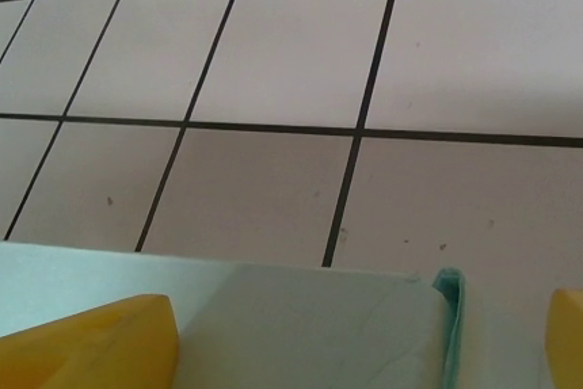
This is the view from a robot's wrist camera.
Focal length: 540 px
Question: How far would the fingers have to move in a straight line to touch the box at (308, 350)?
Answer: roughly 1.2 cm

